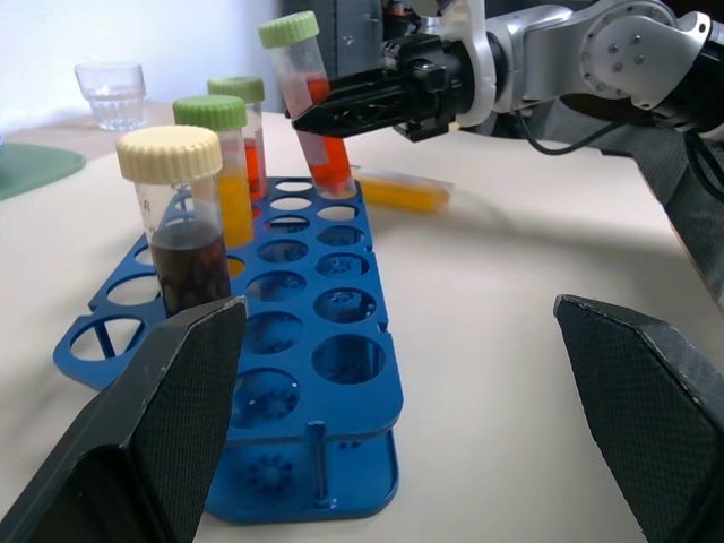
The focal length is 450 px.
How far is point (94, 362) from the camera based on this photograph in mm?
172

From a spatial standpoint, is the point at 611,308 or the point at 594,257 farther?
the point at 594,257

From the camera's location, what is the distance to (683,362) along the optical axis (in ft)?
0.216

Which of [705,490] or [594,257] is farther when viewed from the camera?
[594,257]

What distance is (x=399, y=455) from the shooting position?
0.622ft

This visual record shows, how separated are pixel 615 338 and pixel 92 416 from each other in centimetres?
8.4

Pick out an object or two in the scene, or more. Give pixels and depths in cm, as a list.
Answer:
- loose yellow test tube [398,194]: 42.0 cm

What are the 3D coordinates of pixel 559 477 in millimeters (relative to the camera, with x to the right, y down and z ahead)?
(79, 84, 179)

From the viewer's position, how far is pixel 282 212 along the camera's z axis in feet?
0.971

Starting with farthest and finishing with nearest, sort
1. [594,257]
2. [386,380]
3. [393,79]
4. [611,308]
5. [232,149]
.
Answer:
[594,257]
[393,79]
[232,149]
[386,380]
[611,308]

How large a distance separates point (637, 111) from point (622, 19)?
0.253 ft

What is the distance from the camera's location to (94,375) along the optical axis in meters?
0.167

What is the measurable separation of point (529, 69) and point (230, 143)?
0.210 metres

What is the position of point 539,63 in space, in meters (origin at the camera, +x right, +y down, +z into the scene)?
(0.117, -0.140, 0.300)

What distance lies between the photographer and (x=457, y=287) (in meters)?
0.302

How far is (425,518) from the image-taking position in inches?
6.54

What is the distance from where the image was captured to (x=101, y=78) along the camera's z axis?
2.111ft

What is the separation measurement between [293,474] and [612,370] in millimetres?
133
